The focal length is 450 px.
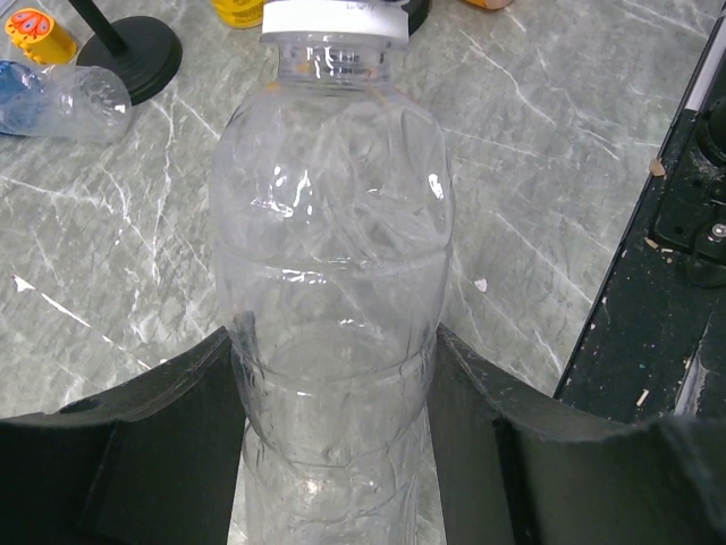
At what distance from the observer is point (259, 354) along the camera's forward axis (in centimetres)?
10.7

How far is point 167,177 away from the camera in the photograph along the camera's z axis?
1.300 feet

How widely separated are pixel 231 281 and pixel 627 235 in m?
0.30

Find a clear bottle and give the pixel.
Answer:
(329, 261)

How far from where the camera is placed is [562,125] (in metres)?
0.35

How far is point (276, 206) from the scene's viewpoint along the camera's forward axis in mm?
100

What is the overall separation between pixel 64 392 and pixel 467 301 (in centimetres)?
31.4

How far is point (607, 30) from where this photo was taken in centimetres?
37.8

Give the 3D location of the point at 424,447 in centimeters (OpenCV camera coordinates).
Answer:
(4.1, 11.1, 28.6)

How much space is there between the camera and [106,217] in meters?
0.39

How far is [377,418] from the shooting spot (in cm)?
10.9

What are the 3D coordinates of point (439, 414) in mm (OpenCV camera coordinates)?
(20, 37, 116)

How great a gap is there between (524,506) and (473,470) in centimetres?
2.0

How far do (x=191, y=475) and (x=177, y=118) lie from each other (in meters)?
0.41

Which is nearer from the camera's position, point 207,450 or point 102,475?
point 102,475

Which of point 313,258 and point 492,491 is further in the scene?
point 313,258

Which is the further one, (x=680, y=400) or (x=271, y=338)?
(x=680, y=400)

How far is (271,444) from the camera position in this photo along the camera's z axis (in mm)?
111
